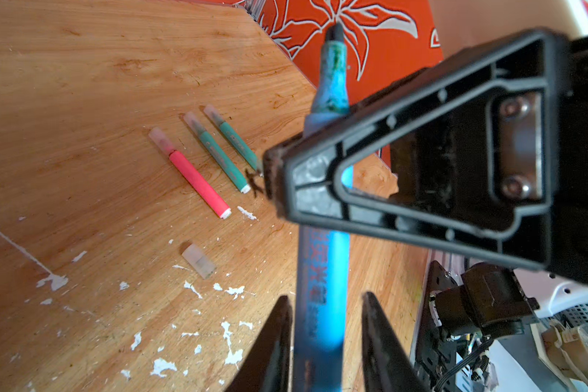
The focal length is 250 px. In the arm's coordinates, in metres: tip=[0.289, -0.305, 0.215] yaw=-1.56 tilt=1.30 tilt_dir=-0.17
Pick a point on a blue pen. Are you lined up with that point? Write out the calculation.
Blue pen: at (322, 266)
Spot straight below the gripper: (196, 378)
Offset right in the picture ~ -0.018 m (as if seen from straight overhead; perspective puts the point's pixel right of the landing spot)
Offset up in the picture ~ 0.000 m
Picture right, in the arm's axes = (cos(yaw), sin(yaw)) = (cos(-1.56), sin(-1.56)) = (0.011, -1.000)
Picture up, in the arm's axes = (-sin(yaw), cos(yaw)) = (1.000, 0.011)
Move = offset right * picture right + offset up * picture up = -0.018 * (0.011, -1.000) + 0.000 * (1.000, 0.011) = (0.000, 0.018) m
Target = tip + move = (0.289, -0.305) + (0.000, 0.018) = (0.289, -0.287) m
Distance to move = sqrt(0.000**2 + 0.018**2) = 0.018 m
Lined up (within 0.02 m)? 0.018 < 0.02, so yes
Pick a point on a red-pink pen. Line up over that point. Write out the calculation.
Red-pink pen: at (197, 182)
Spot straight below the gripper: (196, 378)
Offset right in the picture ~ -0.060 m
Offset up in the picture ~ 0.171 m
Picture right, in the arm's axes = (cos(yaw), sin(yaw)) = (cos(-1.56), sin(-1.56)) = (0.011, -1.000)
Picture up, in the arm's axes = (-sin(yaw), cos(yaw)) = (1.000, 0.011)
Move = offset right * picture right + offset up * picture up = -0.060 * (0.011, -1.000) + 0.171 * (1.000, 0.011) = (0.170, 0.062) m
Target = tip + move = (0.289, -0.305) + (0.170, 0.062) = (0.459, -0.243) m
Distance to move = sqrt(0.170**2 + 0.062**2) = 0.181 m
Lined up before moving (within 0.02 m)? 0.181 >= 0.02, so no
